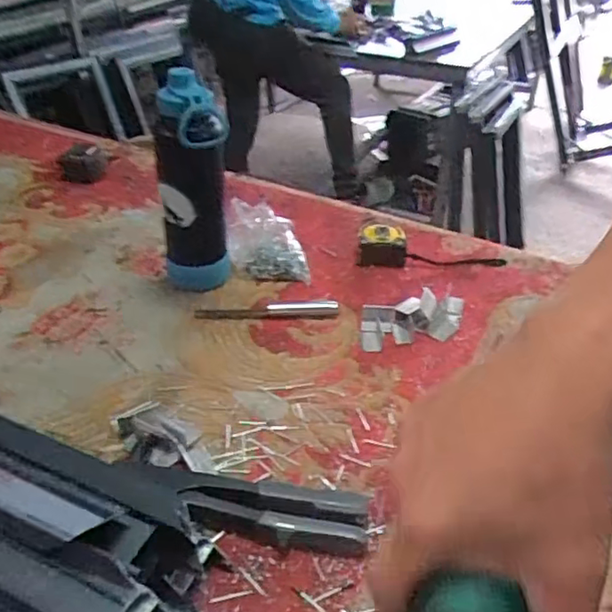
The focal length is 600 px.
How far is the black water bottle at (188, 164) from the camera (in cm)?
81.5
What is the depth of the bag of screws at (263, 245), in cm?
91.0
